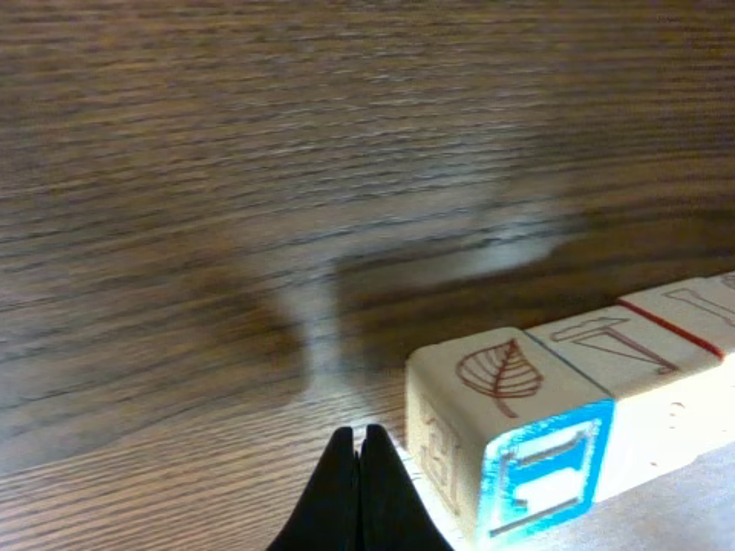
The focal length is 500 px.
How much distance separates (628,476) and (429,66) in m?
0.094

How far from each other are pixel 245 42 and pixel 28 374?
0.065 metres

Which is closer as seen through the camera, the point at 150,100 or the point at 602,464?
the point at 150,100

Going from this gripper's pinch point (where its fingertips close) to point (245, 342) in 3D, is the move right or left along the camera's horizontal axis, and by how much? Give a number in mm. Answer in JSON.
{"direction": "left", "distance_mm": 22}

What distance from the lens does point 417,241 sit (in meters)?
0.102

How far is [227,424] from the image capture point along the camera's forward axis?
10.1 centimetres

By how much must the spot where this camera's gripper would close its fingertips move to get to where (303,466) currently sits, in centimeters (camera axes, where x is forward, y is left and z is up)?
(1.7, 1.3, -0.9)

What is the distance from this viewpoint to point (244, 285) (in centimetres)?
9.1

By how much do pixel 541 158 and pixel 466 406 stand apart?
0.054 m

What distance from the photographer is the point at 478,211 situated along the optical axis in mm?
105

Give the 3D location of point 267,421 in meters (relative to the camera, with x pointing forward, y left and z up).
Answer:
(0.104, 0.021, -0.031)

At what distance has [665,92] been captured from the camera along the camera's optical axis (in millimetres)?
113

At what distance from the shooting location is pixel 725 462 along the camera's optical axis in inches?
7.59

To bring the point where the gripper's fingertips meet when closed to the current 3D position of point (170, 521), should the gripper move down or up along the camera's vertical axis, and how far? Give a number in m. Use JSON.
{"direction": "down", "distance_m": 0.018}

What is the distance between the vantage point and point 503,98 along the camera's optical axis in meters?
0.098

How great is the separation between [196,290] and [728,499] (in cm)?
23.5

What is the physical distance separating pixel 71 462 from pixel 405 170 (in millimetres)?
83

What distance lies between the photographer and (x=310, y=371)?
0.104 meters

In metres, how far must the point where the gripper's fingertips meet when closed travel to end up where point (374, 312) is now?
0.028

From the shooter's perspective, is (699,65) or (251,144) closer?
(251,144)

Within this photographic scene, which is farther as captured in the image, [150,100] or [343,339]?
[343,339]

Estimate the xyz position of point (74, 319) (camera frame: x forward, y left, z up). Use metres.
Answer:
(0.082, 0.049, -0.007)

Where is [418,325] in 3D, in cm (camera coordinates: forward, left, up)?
(11.0, -1.1, -1.1)

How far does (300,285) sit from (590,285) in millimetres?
76

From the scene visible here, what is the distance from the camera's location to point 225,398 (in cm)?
9.8
